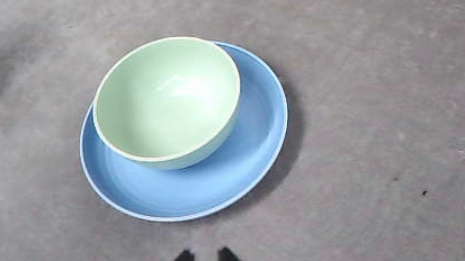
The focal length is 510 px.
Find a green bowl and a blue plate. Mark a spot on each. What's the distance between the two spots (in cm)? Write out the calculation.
Green bowl: at (166, 101), depth ≈ 49.6 cm
Blue plate: at (151, 194), depth ≈ 45.5 cm
Difference across the image ≈ 8.7 cm
Depth difference = 49.6 − 45.5 = 4.1 cm
Straight-line distance = √(difference across the image² + depth difference²) = √(8.7² + 4.1²) = 9.6 cm
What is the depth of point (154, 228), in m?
0.446
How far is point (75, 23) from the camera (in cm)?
60.5
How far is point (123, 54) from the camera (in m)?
0.562
